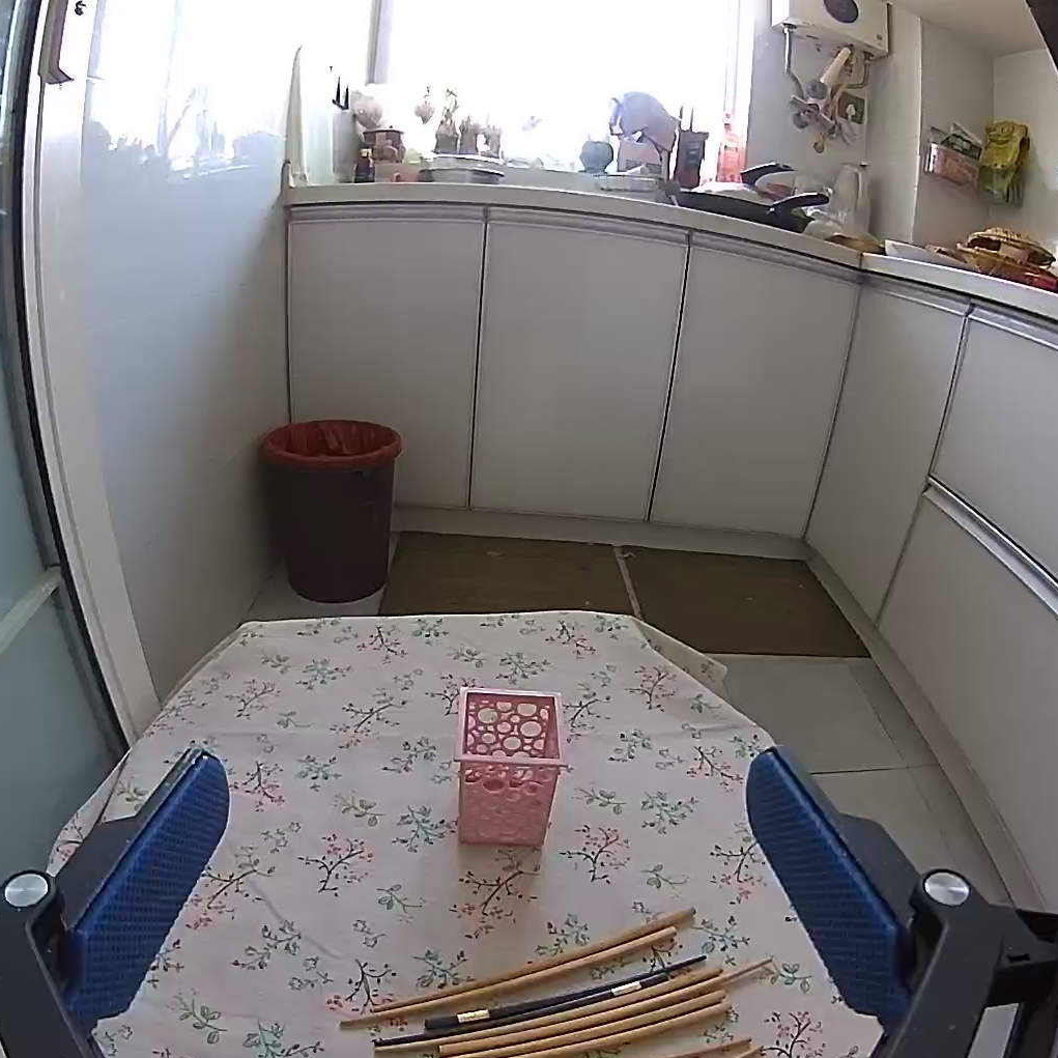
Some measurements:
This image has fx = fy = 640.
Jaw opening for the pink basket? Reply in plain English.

The physical width of the pink basket comes out to 0.070 metres.

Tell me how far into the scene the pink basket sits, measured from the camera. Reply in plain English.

The pink basket appears at a camera distance of 0.412 metres.

